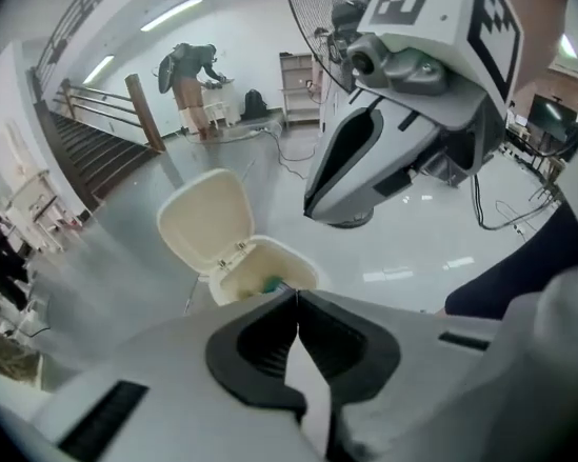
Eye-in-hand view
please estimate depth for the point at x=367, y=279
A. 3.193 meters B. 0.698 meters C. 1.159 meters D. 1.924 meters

B. 0.698 meters

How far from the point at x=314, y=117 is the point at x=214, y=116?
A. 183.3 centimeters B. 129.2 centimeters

A. 183.3 centimeters

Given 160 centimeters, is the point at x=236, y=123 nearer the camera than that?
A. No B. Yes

A. No

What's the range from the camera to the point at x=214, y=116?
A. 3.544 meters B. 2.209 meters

B. 2.209 meters

